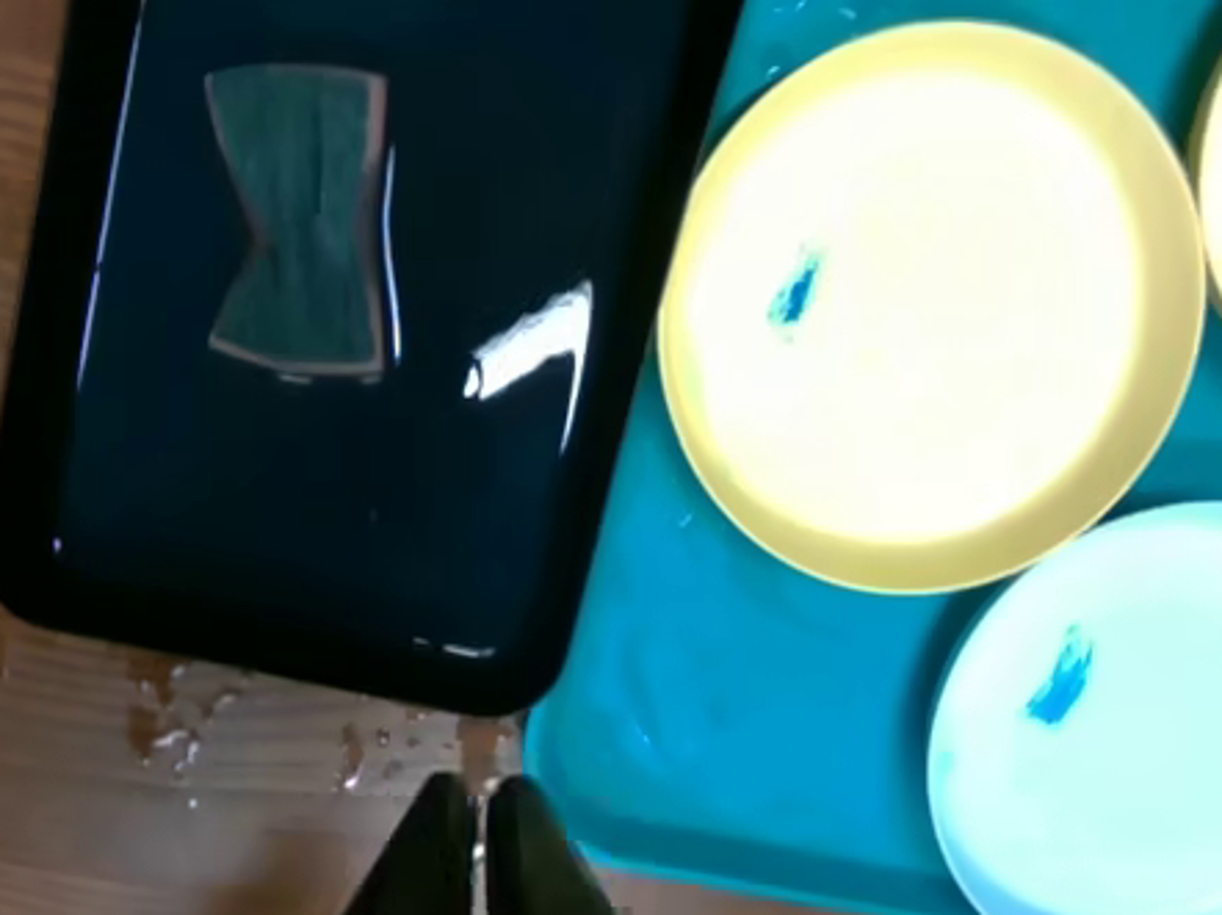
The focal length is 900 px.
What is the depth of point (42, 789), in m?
0.329
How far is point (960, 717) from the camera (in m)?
0.337
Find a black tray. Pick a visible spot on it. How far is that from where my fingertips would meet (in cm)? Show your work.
Where the fingertips would meet: pixel (474, 818), depth ≈ 9.5 cm
Black tray: pixel (302, 521), depth ≈ 31.6 cm
Ahead = object depth − fingertip depth = 31.6 − 9.5 = 22.1 cm
Right of the fingertips ≈ -6.2 cm
Down from the fingertips ≈ -2.6 cm
Distance = √(ahead² + right² + down²) = √(22.1² + (-6.2)² + (-2.6)²) = 23.1 cm
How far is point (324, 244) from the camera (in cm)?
27.8
